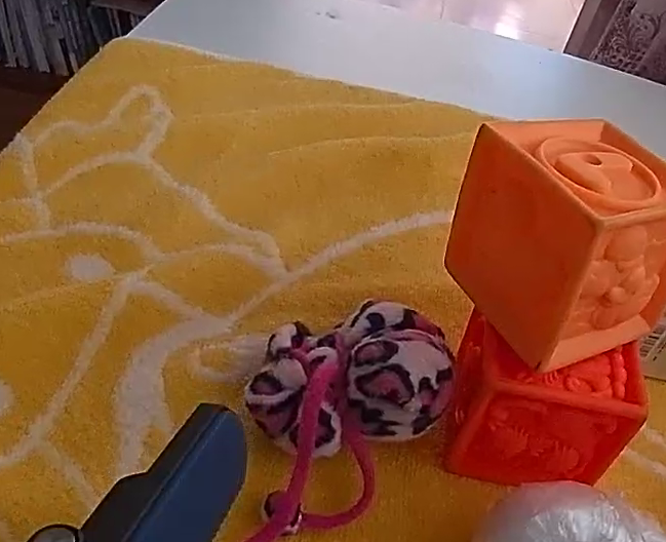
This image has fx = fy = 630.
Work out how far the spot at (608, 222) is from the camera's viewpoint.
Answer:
14.0cm
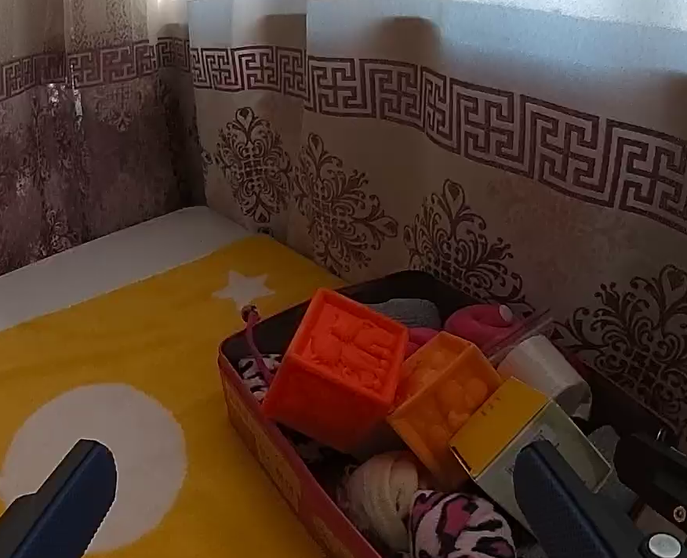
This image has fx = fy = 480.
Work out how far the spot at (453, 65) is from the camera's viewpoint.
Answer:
27.1cm
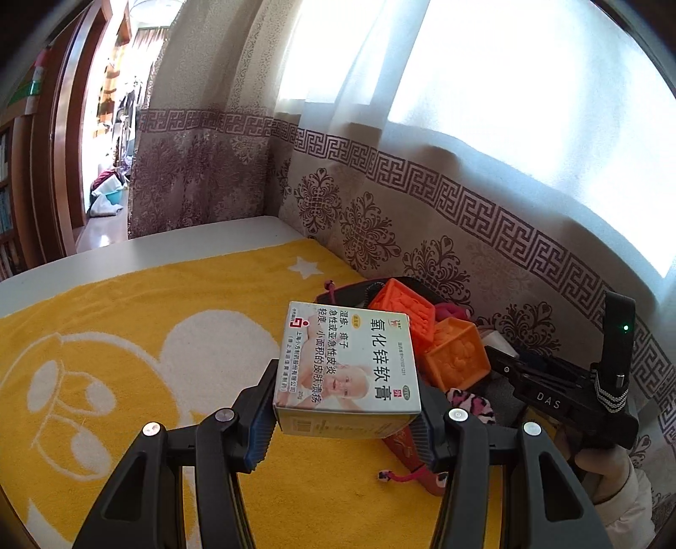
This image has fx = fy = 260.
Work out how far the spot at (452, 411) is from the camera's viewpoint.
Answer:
7.6cm
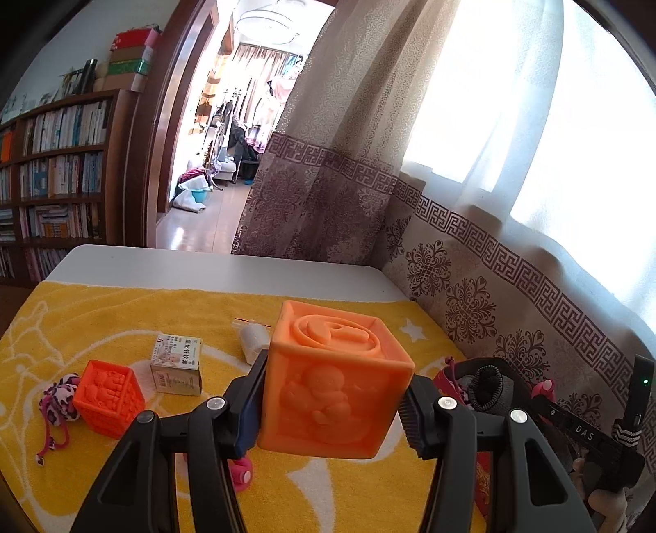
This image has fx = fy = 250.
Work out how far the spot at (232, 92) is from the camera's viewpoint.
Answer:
264.4cm
